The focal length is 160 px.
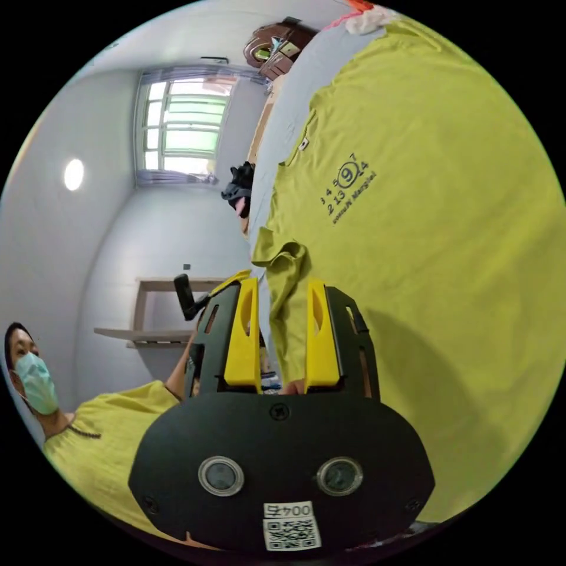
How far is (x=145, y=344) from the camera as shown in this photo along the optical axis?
5.075ft

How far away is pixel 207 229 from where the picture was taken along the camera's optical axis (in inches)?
105.31

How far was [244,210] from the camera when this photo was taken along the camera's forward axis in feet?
6.25

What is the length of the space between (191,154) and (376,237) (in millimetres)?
4125

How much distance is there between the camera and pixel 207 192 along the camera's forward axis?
3.04m

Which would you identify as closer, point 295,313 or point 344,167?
point 344,167

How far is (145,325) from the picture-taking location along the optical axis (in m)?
1.93

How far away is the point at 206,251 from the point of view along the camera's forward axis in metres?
2.50

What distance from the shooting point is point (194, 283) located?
2207 millimetres

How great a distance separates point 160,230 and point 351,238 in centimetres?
322.4

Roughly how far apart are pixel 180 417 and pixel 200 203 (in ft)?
12.20

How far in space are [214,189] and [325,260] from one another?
3939 millimetres

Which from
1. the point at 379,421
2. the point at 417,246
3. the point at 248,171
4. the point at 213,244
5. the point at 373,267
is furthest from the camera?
the point at 213,244

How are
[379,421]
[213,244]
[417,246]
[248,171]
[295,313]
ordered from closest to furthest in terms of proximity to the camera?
[379,421] → [417,246] → [295,313] → [248,171] → [213,244]

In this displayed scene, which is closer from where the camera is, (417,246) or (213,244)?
(417,246)

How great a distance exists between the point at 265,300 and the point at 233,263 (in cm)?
220.0

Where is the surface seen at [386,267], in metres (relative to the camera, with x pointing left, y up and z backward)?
(-0.117, 0.022, -0.165)

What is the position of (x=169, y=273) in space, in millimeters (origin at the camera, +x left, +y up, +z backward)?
(1707, 214, -2134)

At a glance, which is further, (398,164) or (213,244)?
(213,244)

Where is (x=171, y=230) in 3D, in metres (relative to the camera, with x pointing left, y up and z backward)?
(1.949, 0.989, -2.408)

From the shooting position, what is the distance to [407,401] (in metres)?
0.12

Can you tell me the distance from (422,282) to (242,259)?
271.5 cm

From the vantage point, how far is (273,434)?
0.04 meters
